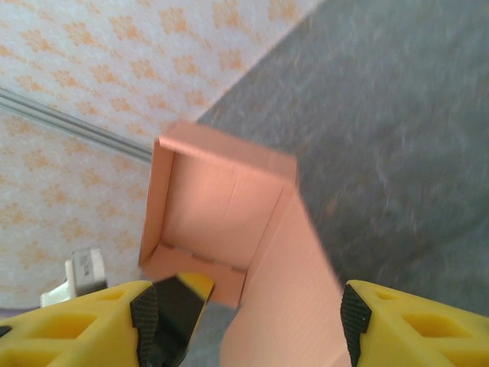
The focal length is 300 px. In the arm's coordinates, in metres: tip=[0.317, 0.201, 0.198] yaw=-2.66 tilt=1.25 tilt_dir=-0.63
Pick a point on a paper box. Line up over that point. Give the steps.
Paper box: pixel (228, 219)
Where the gripper would land: (483, 330)
Error right in the image ≈ -0.134 m
Error up in the image ≈ 0.096 m
Image right, in the arm's axes = (cos(yaw), sin(yaw)) = (cos(-2.66), sin(-2.66)) = (-0.886, -0.463)
Image up, in the arm's axes = (-sin(yaw), cos(yaw)) = (0.463, -0.886)
Move = error right × image right + error up × image up = -0.134 × (-0.886, -0.463) + 0.096 × (0.463, -0.886) = (0.163, -0.023) m
Target = tip + move = (0.317, 0.201) + (0.163, -0.023) = (0.480, 0.178) m
Distance to move = √(0.163² + (-0.023)²) = 0.165 m
Lined up before the move (within 0.02 m)? 0.165 ≥ 0.02, so no
